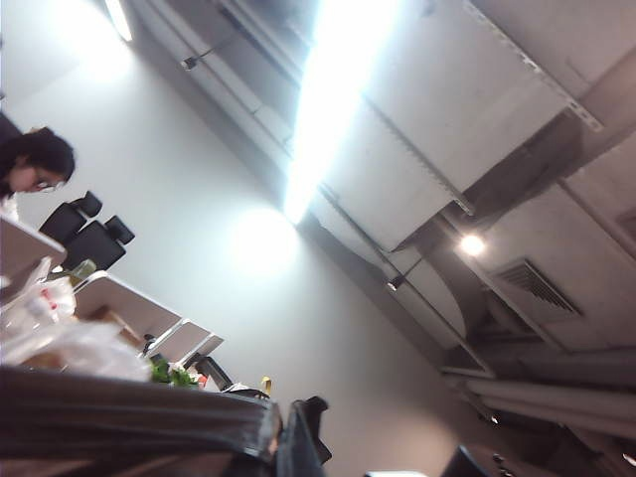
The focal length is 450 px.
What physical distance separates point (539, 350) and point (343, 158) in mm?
2407

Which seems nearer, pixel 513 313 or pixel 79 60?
pixel 513 313

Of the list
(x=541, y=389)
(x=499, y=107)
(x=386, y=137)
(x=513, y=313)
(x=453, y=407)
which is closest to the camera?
(x=499, y=107)

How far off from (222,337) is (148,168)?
6.346 ft

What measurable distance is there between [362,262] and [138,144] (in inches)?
107.11

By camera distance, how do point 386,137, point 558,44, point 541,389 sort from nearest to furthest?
point 558,44
point 386,137
point 541,389

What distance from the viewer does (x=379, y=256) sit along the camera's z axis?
4376 mm

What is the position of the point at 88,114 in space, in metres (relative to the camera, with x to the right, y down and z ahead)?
(-2.465, -1.298, 4.708)

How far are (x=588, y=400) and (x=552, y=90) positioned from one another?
7.425 feet

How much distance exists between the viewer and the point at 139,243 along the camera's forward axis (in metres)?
4.412

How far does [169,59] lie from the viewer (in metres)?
5.291

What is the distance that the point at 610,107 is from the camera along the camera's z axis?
221.3 cm

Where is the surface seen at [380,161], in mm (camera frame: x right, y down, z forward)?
(387, -565, 3249)

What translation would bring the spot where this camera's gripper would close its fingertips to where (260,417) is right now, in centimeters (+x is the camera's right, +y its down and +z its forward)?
(-0.3, -0.4, -0.9)

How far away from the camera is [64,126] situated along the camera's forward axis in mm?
4574

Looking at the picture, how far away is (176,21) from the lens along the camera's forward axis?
16.201ft

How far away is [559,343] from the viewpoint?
12.296 feet

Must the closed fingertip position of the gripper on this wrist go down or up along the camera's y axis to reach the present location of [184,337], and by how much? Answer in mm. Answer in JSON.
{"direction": "down", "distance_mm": 529}

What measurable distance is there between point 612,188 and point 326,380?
3.099 metres

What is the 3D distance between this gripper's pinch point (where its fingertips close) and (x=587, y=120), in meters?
1.990

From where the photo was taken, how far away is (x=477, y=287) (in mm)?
4427

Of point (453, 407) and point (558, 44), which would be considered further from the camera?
point (453, 407)

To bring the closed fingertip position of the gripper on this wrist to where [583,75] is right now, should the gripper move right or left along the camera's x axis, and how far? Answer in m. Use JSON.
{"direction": "right", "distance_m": 0.980}

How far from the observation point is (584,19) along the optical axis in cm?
157.7

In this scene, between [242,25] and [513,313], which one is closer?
[513,313]

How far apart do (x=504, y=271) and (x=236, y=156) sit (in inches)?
121.61

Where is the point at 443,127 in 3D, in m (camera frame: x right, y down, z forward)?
(0.656, -0.628, 2.530)
